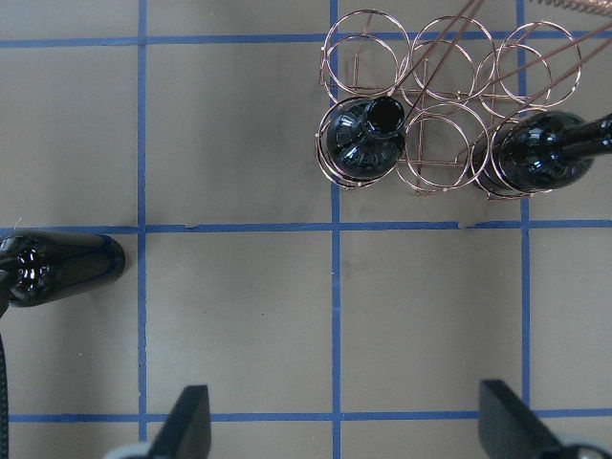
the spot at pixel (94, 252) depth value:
0.470 m
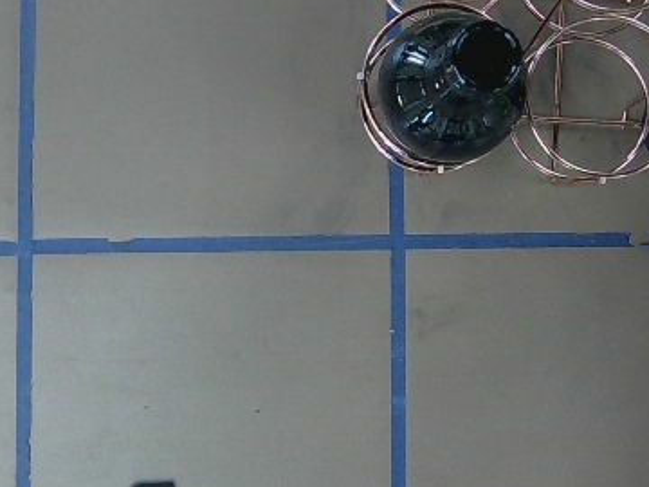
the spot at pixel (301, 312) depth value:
0.555 m
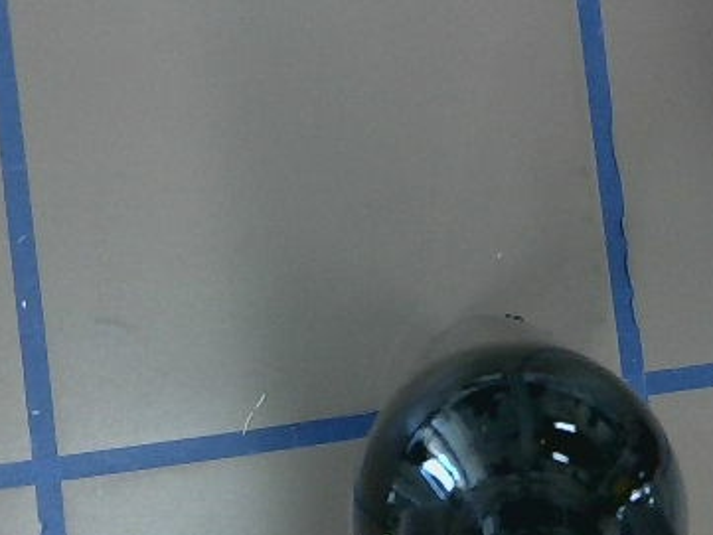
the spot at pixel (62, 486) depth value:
0.387 m
